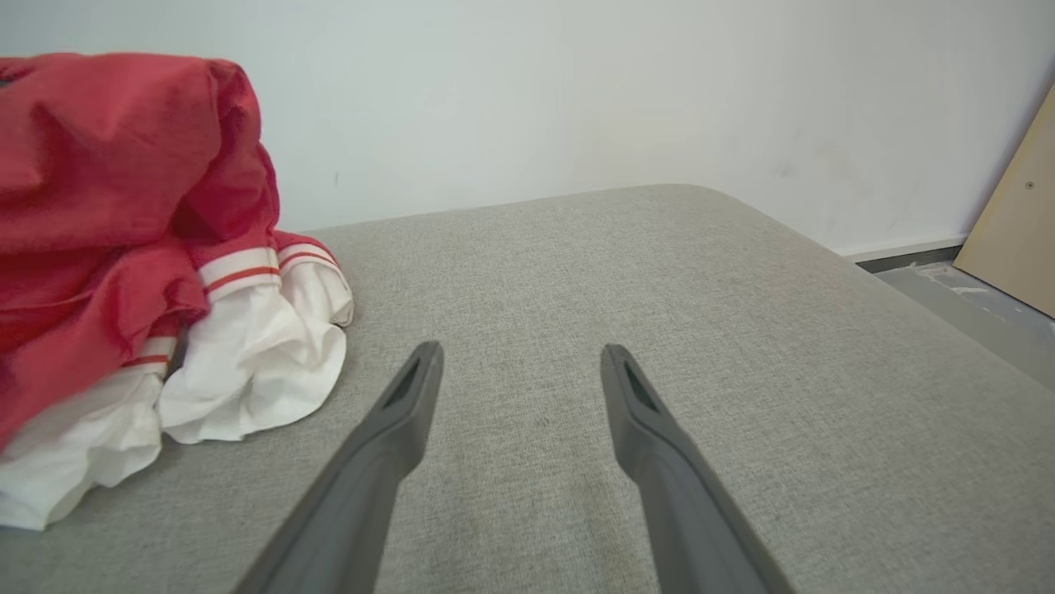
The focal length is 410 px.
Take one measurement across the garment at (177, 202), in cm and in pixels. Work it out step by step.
Real span ≈ 15.7 cm
Edge pixels: (177, 56), (177, 440)
Apparent span = 440 - 56 = 384 px
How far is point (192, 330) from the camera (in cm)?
17.7
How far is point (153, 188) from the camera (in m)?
0.153
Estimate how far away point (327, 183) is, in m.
0.557
